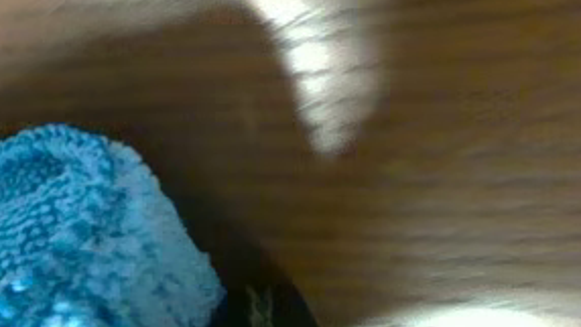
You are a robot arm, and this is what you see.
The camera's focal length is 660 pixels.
Depth estimate for the spot at pixel <118, 145>, please.
A) 10 mm
B) 87 mm
C) 42 mm
D) 21 mm
B) 87 mm
What's the range from the camera to the spot at pixel <27, 185>?
A) 169 mm
B) 92 mm
C) 311 mm
B) 92 mm
So how far is the spot at pixel <535, 189> from the spot at pixel <236, 78>?
A) 37 mm
B) 22 mm
A) 37 mm
I want to know how far the spot at pixel <535, 189> is from the camera.
A) 76 mm
B) 119 mm
A) 76 mm
What is the depth value of the spot at pixel <31, 45>?
A) 86 mm
B) 50 mm
A) 86 mm
How far is it from the spot at pixel <25, 181> over to the spot at pixel <456, 285>?
A) 35 mm
B) 60 mm
C) 20 mm
D) 104 mm
B) 60 mm
